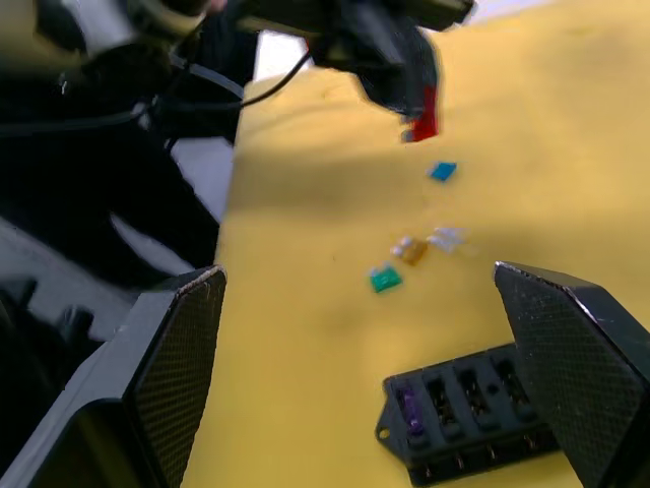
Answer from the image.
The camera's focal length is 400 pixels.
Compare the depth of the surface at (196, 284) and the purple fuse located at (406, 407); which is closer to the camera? the surface at (196, 284)
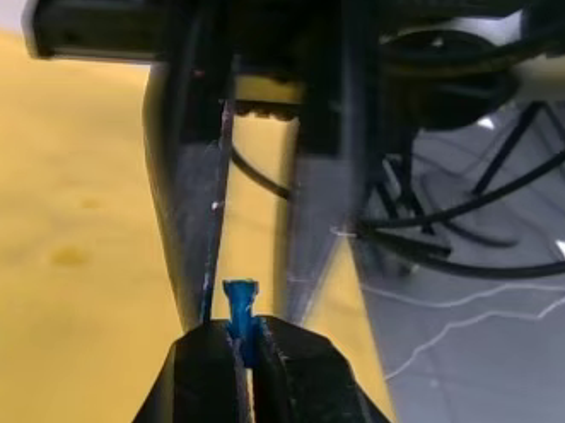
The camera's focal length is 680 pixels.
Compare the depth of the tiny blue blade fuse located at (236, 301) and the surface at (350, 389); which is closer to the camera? the surface at (350, 389)
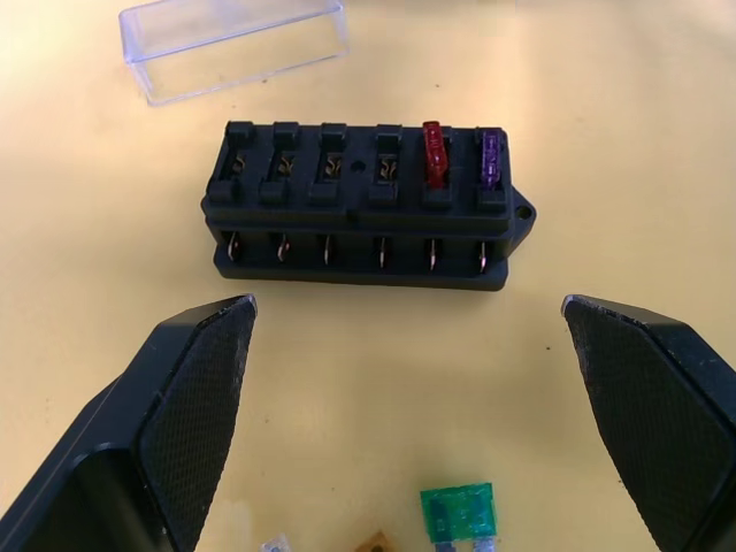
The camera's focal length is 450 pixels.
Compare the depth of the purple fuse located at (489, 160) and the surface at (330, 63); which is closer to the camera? the purple fuse located at (489, 160)
